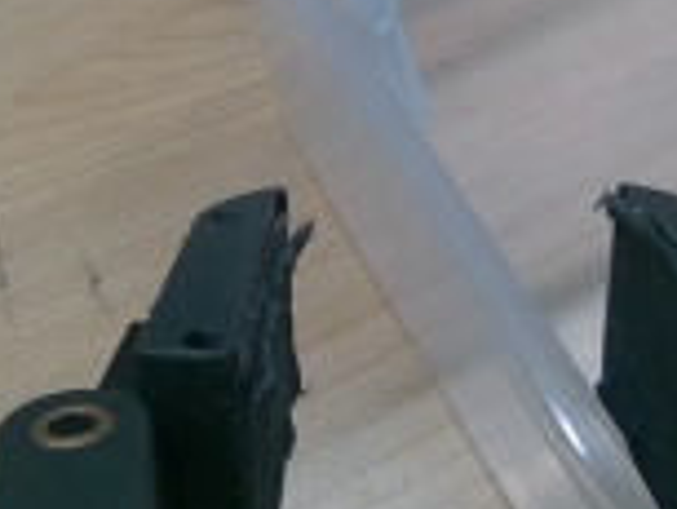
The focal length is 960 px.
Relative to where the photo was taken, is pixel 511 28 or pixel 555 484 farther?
pixel 511 28

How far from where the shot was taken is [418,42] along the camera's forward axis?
0.830ft

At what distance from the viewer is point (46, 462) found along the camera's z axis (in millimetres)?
70

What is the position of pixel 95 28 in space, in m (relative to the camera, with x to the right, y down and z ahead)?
(-0.068, -0.064, 0.268)

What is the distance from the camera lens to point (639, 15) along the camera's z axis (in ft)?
0.817

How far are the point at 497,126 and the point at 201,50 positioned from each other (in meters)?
0.083

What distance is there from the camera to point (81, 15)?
10.68 inches

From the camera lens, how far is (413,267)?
0.730 ft

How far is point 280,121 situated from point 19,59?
0.079 metres

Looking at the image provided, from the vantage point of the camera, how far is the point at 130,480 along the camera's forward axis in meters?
0.067

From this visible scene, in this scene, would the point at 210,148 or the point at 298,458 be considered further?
the point at 210,148

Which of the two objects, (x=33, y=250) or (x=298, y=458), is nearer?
(x=298, y=458)

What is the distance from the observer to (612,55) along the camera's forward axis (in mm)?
244

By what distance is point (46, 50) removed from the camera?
0.266 meters

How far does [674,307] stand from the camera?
0.089m

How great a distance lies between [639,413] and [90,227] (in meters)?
0.168

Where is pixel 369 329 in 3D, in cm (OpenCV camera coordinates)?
(0.7, 1.7, 21.7)

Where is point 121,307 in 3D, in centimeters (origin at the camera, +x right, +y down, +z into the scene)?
(-5.1, 1.2, 22.7)

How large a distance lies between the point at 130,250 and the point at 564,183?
0.347 feet

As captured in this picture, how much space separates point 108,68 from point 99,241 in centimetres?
5.4

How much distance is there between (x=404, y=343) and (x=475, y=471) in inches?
1.26
